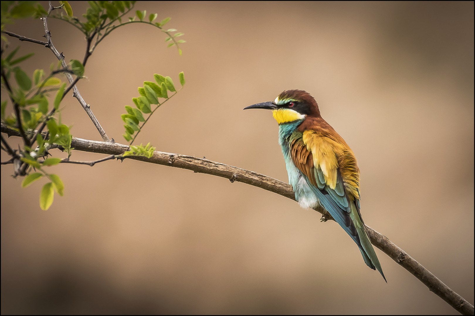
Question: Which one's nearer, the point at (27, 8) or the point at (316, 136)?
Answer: the point at (27, 8)

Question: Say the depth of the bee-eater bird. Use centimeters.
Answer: approximately 37.3 cm

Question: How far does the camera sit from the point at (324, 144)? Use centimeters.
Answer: approximately 38.2 cm

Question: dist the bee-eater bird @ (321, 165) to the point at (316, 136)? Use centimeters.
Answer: approximately 3.2 cm

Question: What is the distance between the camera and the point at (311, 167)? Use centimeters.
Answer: approximately 38.0 cm

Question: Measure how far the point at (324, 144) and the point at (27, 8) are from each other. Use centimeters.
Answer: approximately 27.3 cm

